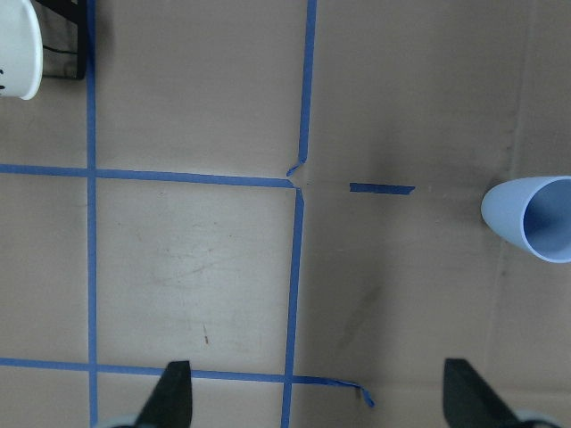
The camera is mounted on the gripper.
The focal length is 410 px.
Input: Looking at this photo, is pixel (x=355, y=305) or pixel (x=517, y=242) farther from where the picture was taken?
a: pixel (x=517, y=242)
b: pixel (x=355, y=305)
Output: b
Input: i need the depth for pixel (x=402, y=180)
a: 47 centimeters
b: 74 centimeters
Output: a
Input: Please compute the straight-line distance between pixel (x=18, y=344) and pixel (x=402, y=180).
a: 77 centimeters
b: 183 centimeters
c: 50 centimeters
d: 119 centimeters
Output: c
